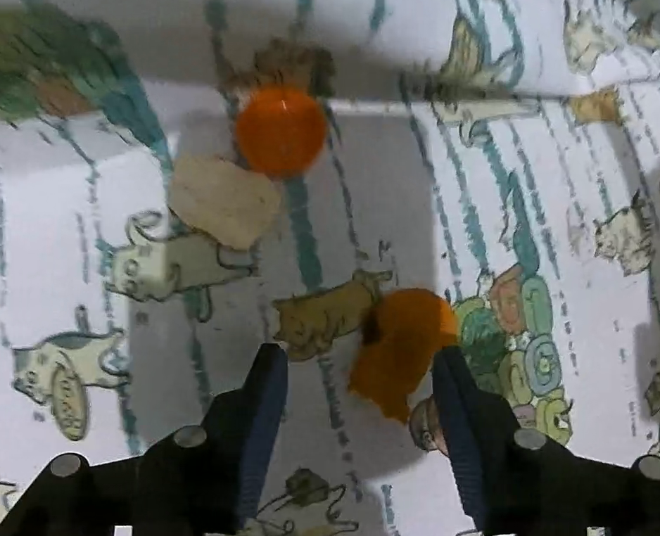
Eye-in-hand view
depth of pixel (93, 428)
Report lengths in inches. approximately 5.1 inches
How far is pixel (285, 100) from me, looking through this camera in inches? approximately 5.5 inches
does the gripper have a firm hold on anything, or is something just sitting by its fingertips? no clear grip, just an irregular orange piece by the right fingertip
Range to the cat-print cloth at (606, 198) in inches? approximately 6.3 inches
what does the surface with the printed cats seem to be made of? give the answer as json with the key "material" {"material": "fabric"}
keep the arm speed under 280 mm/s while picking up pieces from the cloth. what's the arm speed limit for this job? 280 mm/s
Is pixel (21, 113) further back in the scene than the orange peel at (402, 345)? (yes/no) no
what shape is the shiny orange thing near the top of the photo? round
